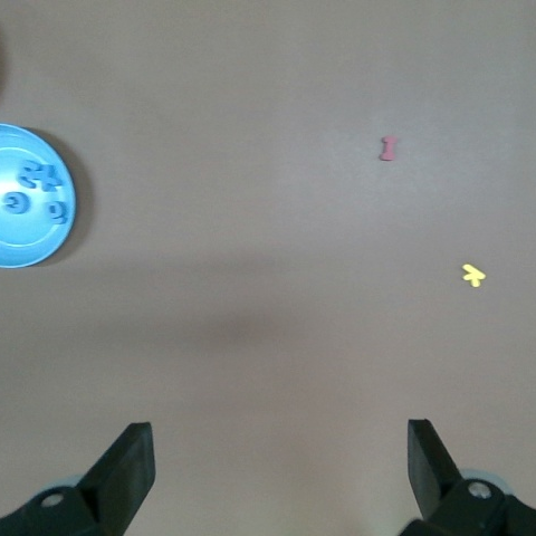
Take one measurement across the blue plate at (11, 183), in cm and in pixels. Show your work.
True size ≈ 19.5 cm
Edges: (13, 125), (13, 267)
Size in pixels = 267 - 125 = 142 px
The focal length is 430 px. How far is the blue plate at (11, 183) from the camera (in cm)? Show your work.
Depth = focal length * true size / size in pixels = 430 * 19.5 / 142 = 59.0 cm
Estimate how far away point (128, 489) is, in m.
0.13
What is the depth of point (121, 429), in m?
0.68
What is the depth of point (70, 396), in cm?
67.3
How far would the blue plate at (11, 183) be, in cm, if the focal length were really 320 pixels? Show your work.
Depth = focal length * true size / size in pixels = 320 * 19.5 / 142 = 43.9 cm
